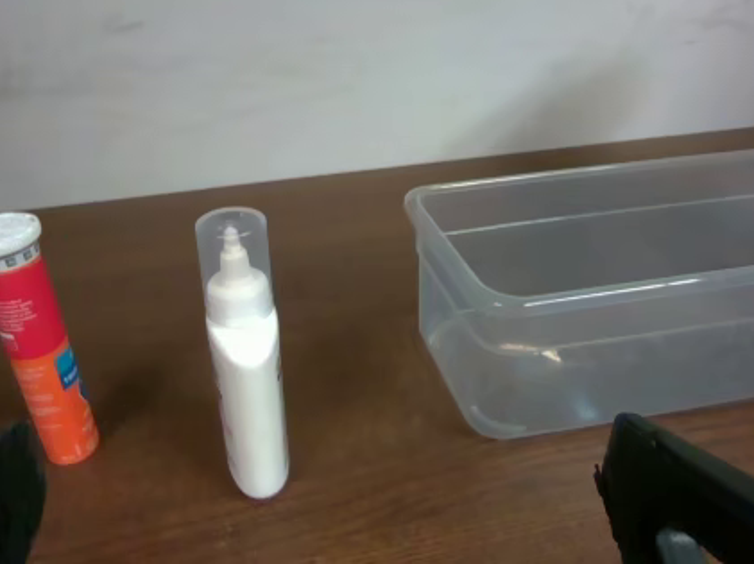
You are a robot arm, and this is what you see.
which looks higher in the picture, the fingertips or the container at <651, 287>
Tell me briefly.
The container at <651, 287> is higher in the picture.
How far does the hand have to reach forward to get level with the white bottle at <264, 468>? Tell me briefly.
Estimated 13.1 cm.
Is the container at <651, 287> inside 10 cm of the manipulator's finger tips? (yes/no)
no
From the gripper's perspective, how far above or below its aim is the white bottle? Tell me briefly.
Moving 14.7 cm down aligns it.
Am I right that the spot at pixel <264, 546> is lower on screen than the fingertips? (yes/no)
Yes.
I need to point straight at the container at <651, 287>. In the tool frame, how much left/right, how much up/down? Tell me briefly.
The gripper should go 15.0 cm right and 6.4 cm down.
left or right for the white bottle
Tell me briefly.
Looks like left.
